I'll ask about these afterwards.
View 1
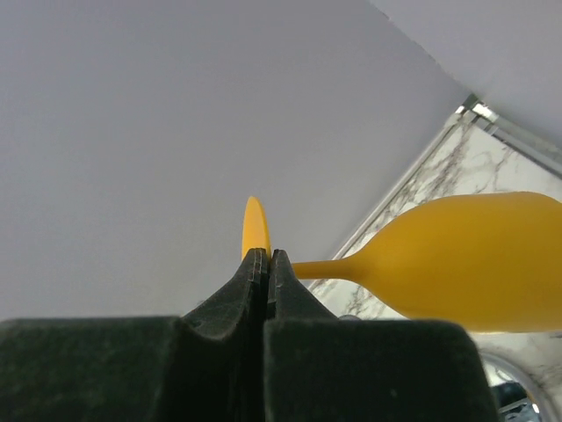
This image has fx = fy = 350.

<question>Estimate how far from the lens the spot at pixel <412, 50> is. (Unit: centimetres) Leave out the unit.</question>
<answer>48.7</answer>
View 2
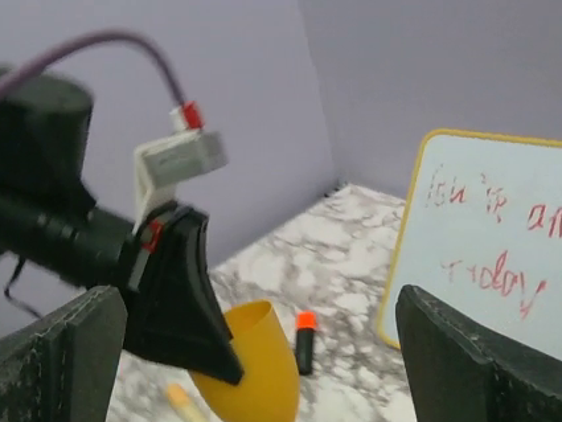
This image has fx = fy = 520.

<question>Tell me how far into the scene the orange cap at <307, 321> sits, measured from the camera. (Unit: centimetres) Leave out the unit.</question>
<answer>74.5</answer>
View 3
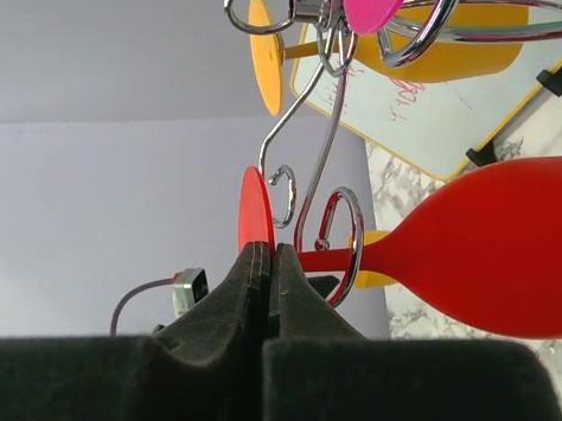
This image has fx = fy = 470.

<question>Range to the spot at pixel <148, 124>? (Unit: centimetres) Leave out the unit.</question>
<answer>107.9</answer>
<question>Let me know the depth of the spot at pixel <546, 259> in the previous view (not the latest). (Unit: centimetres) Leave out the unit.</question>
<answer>55.1</answer>
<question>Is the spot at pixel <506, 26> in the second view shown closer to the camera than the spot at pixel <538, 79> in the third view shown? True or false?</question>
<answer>False.</answer>
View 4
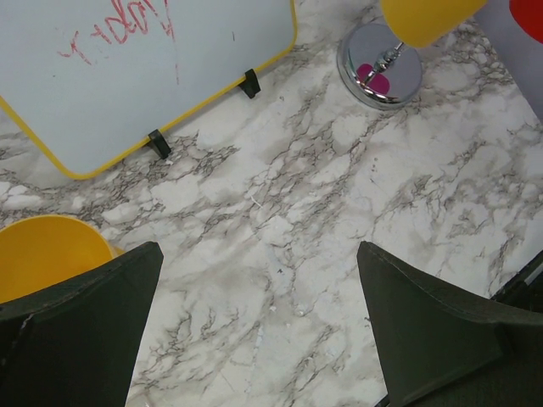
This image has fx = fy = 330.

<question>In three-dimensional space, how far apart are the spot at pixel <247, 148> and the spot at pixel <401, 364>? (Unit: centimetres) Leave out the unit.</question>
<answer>37.6</answer>
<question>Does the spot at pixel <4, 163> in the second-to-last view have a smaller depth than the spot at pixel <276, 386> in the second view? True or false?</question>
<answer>False.</answer>
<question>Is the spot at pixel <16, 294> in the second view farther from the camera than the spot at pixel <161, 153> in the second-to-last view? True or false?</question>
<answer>False.</answer>
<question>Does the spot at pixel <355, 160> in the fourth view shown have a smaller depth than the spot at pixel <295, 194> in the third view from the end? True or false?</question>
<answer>True.</answer>
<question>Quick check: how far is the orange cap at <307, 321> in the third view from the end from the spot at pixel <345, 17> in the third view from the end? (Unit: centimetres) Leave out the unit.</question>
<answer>50.2</answer>
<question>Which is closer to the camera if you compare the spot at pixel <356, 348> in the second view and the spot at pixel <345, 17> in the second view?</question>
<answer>spot at pixel <356, 348> in the second view</answer>
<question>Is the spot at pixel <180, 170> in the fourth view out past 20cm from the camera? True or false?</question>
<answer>True.</answer>
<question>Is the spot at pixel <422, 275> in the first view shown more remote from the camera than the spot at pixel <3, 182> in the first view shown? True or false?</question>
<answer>False.</answer>
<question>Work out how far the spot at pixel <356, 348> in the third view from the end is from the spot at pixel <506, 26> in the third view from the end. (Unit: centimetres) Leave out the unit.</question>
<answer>45.6</answer>
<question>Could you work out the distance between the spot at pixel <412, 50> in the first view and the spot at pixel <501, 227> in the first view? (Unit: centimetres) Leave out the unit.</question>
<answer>40.8</answer>
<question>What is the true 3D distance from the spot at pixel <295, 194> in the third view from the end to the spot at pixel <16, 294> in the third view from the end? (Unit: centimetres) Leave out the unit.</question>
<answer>54.7</answer>
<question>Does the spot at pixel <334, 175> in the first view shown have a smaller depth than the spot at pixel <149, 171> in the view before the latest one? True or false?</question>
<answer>True.</answer>
